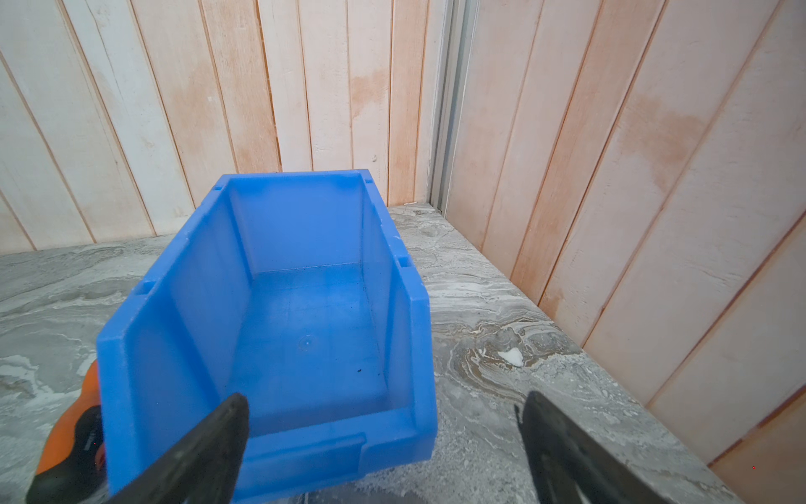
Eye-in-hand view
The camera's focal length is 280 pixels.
Input: lateral delta fingertips to the blue bin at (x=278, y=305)
Measure in metres.
Output: About 0.110 meters to the left.
Input: Sideways, where's the screwdriver compared to the fingertips? Measure in metres.
Output: It comes to 0.171 meters to the left.
Input: How far forward of the tool tip is the screwdriver, along the tool axis? Measure in metres.
Output: Around 0.026 meters forward.
Input: What's the along-axis gap between the gripper tips and the blue bin? Measure in metres.
Output: Roughly 0.182 meters.
Input: For alignment with the screwdriver, how much vertical motion in the tool frame does the gripper need? Measure in metres.
Output: Nudge it 0.085 meters down.
